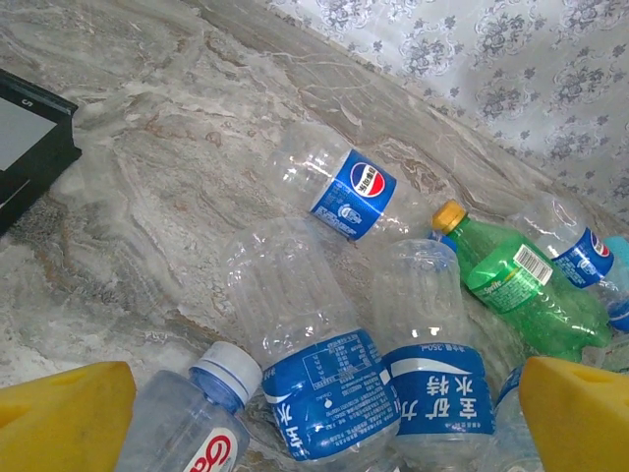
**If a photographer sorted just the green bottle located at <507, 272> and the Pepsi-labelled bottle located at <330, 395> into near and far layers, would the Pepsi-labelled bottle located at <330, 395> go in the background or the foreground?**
the foreground

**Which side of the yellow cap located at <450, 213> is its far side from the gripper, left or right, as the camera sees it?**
right

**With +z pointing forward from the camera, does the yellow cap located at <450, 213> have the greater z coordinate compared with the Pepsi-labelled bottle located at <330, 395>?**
yes

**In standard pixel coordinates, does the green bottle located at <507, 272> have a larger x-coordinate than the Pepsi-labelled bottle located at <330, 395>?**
yes

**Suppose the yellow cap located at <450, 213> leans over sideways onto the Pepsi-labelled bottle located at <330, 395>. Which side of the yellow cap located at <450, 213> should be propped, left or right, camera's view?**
left

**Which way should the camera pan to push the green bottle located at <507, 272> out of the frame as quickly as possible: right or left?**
left

